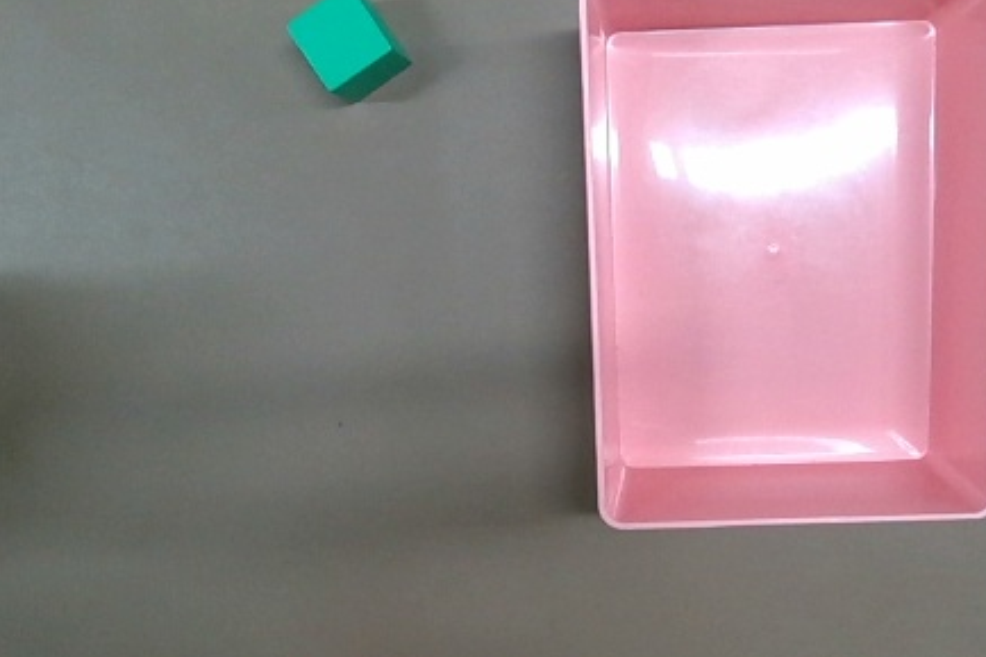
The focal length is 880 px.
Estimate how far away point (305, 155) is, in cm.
59.7
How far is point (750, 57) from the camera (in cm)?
57.7
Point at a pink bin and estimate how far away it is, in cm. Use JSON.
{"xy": [800, 126], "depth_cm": 58.4}
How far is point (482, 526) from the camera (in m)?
0.64
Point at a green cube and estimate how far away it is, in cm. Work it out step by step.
Location: (346, 39)
Edge pixels: (314, 67), (383, 20)
Size in pixels = sqrt((383 - 314)**2 + (67 - 20)**2) = 83 px
Actual size ~ 5.3 cm
Distance = focal length * actual size / size in pixels = 880 * 5.3 / 83 = 56.2 cm
